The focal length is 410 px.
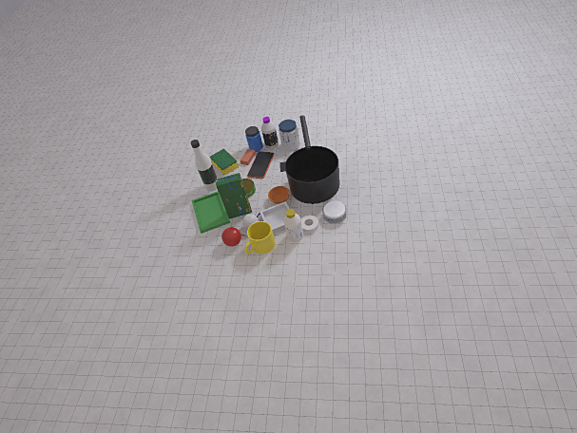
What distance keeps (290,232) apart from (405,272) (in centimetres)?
39.7

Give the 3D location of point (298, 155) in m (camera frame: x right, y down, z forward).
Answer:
(0.037, -0.237, 1.580)

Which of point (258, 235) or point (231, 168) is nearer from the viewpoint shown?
point (258, 235)

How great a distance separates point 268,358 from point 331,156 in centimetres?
77.9

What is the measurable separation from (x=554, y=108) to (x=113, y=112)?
2078mm

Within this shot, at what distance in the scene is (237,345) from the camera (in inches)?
47.55

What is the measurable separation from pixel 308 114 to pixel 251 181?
50.5 cm

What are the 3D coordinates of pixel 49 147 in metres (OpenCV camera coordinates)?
(-1.188, -0.343, 2.042)

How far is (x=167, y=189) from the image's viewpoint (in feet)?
5.596

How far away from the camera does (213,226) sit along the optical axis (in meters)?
1.513

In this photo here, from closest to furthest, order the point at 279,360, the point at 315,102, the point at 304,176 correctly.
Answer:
the point at 279,360, the point at 304,176, the point at 315,102

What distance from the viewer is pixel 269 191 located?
1.562 meters

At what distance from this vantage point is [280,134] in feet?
5.547

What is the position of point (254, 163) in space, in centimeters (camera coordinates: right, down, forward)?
(-14.4, -22.2, 171.6)

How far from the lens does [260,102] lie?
202.3 centimetres

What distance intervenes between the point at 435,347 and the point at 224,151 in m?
1.127

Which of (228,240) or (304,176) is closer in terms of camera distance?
(228,240)

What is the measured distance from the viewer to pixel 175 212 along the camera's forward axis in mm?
1611

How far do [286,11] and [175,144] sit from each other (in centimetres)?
134.9

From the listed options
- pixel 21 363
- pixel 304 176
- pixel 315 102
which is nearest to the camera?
pixel 21 363

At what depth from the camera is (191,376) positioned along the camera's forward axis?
1167 millimetres

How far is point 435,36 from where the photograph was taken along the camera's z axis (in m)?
2.178
